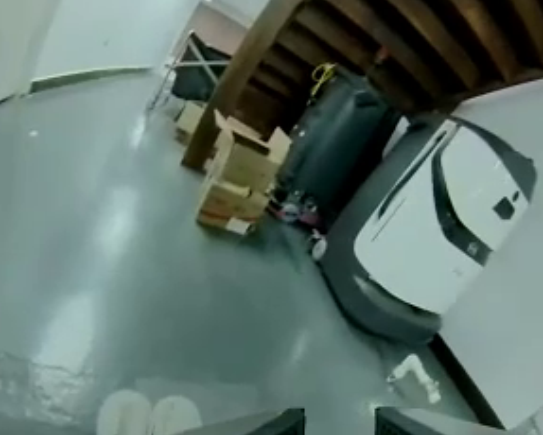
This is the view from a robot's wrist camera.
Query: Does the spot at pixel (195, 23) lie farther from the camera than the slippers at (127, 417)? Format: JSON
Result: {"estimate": true}
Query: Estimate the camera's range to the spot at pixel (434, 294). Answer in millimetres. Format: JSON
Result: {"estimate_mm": 1133}
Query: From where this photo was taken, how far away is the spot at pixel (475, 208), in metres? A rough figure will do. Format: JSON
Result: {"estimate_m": 1.01}
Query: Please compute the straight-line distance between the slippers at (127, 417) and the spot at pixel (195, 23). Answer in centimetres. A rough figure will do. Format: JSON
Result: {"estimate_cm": 629}
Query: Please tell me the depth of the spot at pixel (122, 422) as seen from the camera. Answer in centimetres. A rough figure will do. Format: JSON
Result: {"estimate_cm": 49}
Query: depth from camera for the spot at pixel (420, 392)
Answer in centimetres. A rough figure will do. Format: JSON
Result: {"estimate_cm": 98}
